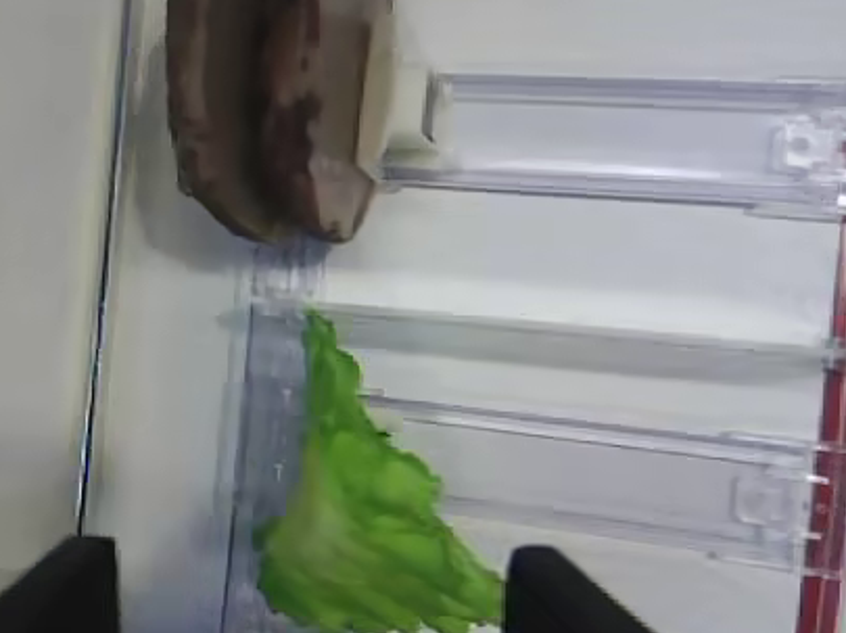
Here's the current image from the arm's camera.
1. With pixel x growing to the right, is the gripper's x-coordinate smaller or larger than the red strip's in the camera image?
Smaller
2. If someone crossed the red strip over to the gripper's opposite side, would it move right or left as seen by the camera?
Left
